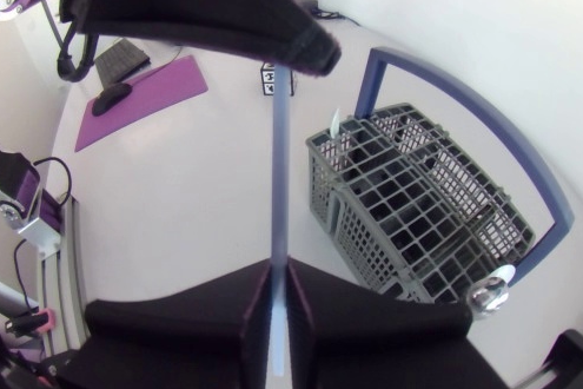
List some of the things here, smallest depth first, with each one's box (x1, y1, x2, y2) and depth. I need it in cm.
1. black and white cube: [260, 62, 296, 95]; 46.5 cm
2. black computer mouse: [92, 83, 132, 117]; 54.7 cm
3. purple mouse pad: [74, 55, 207, 152]; 58.8 cm
4. black keyboard: [94, 39, 150, 87]; 71.5 cm

